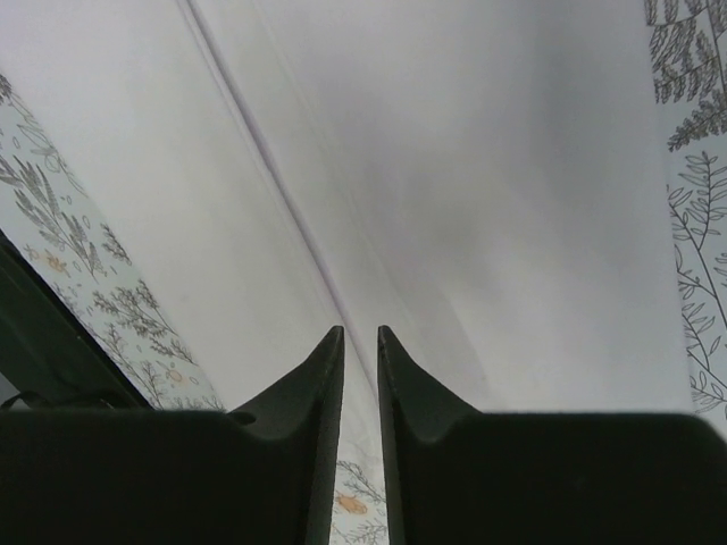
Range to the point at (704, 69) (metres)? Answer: The point at (704, 69) sits about 0.12 metres away.
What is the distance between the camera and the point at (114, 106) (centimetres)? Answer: The point at (114, 106) sits about 19 centimetres away.
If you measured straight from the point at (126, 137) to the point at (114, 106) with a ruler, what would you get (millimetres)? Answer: Close to 14 millimetres.
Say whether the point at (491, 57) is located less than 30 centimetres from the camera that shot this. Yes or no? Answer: yes
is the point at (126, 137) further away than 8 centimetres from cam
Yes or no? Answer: yes
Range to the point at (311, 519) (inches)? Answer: Somewhere near 3 inches.
